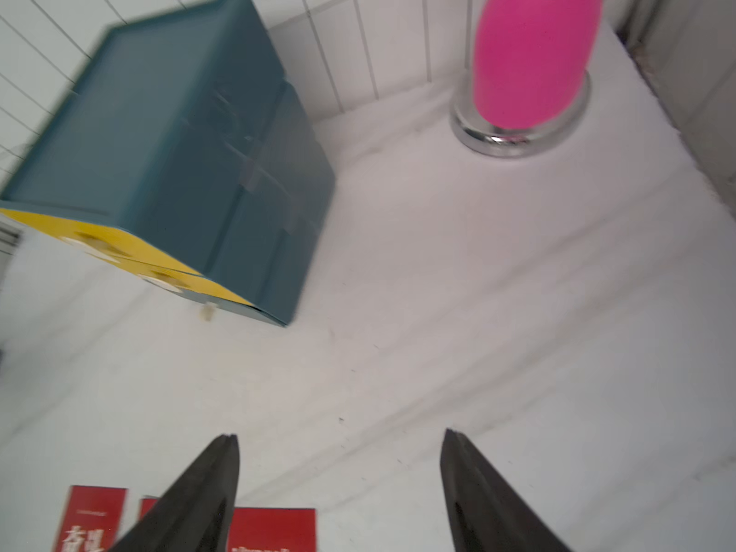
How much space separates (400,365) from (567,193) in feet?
0.81

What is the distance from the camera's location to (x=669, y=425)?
26.4 cm

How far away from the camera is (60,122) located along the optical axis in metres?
0.25

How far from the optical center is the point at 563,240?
33.6 cm

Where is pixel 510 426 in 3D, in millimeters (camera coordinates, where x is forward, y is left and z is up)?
(286, -123, -124)

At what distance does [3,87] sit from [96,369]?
393mm

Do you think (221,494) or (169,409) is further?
(169,409)

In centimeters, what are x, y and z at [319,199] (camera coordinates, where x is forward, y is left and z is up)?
(38.8, 6.3, 9.0)

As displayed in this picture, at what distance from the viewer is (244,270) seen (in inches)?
10.69

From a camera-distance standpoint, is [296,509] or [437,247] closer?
[296,509]

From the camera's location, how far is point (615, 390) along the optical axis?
0.28m

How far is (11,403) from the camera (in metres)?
0.45

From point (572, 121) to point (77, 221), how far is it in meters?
0.47

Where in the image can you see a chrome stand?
(525, 143)

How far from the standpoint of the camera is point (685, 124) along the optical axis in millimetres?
359

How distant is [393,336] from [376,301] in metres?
0.04

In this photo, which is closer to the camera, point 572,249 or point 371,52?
point 572,249

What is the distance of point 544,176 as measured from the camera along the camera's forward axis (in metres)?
0.37
